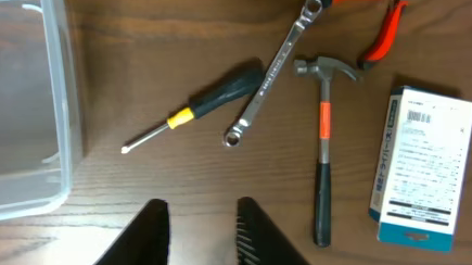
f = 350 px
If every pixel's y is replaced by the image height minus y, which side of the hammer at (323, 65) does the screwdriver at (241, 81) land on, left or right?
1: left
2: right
1
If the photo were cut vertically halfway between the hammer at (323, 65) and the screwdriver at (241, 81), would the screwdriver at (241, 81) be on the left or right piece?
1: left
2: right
1
